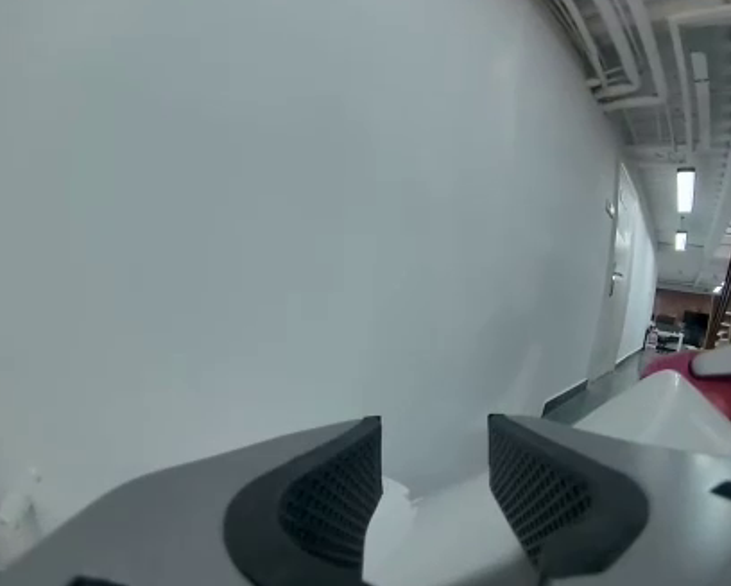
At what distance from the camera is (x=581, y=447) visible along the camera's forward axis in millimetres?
53

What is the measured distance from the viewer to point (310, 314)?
56.2cm

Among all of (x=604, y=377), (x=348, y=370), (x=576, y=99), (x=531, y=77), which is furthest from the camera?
(x=604, y=377)

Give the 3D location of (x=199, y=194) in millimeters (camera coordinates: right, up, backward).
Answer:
(-291, 165, -437)

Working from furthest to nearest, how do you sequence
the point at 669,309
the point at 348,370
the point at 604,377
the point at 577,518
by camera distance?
the point at 669,309 → the point at 604,377 → the point at 348,370 → the point at 577,518

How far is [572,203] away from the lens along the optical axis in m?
1.09

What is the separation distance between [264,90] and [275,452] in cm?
59.5

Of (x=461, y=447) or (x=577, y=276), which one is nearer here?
(x=461, y=447)

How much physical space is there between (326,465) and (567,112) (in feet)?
5.64

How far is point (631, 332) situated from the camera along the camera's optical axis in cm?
242.8

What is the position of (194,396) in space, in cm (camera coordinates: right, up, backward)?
(-32.6, -19.0, -47.1)

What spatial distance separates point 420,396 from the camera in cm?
73.4

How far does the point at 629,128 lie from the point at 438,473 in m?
3.05

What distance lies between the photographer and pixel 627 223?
5.841 feet

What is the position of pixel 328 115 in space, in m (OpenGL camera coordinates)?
(-0.090, 0.366, -0.513)

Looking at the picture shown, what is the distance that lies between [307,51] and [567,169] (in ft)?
4.17

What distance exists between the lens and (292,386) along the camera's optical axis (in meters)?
0.56

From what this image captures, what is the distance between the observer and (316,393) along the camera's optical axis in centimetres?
58.6

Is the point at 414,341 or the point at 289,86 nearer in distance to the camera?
the point at 289,86

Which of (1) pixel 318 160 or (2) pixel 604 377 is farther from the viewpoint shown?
(2) pixel 604 377

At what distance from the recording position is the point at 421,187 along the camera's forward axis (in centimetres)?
64.7

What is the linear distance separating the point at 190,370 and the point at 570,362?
1813mm

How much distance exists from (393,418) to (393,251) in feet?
1.46
